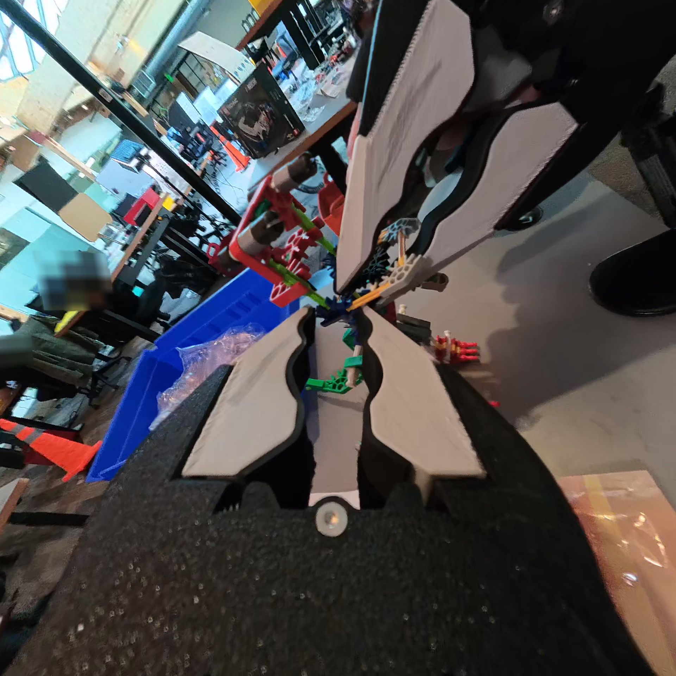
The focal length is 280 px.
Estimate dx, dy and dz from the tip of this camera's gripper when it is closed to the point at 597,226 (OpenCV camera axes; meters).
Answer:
(0.223, -0.080, 0.092)

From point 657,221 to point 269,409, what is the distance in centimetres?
31.9

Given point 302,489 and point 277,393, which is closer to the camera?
point 277,393

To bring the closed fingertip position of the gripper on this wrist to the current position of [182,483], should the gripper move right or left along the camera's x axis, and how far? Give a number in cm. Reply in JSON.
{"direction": "left", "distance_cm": 3.4}

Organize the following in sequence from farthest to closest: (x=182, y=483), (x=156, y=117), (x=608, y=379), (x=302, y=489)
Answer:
(x=156, y=117) > (x=302, y=489) > (x=608, y=379) > (x=182, y=483)

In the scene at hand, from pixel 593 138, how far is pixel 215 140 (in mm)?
6242

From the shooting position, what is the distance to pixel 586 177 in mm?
272

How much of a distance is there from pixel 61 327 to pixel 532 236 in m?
2.660

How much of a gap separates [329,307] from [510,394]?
6.69 inches

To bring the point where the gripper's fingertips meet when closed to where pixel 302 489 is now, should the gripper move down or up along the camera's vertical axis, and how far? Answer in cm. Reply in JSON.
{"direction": "down", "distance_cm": 16.3}

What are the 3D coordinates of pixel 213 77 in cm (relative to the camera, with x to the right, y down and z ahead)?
(-214.1, -447.8, 487.8)

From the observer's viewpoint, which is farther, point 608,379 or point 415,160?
point 608,379

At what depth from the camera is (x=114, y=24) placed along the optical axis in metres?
4.422

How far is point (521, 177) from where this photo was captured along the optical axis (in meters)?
0.108

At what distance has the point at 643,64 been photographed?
9.1cm

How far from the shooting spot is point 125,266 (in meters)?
1.890

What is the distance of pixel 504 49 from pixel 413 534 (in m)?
0.152

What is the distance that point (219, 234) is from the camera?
298.3 cm

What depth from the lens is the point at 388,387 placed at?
85 millimetres

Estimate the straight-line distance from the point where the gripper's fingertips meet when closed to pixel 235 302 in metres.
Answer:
0.311

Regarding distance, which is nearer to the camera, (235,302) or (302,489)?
(302,489)

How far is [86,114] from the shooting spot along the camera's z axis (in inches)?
195.78

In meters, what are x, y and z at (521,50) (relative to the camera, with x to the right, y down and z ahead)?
(0.063, -0.099, 0.097)

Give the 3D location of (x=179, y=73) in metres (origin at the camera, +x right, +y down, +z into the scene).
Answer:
(-2.756, -4.587, 4.916)

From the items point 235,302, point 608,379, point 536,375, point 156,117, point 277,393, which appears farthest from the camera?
point 156,117

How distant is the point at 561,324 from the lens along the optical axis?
22.2 centimetres

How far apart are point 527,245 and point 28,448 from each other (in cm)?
452.2
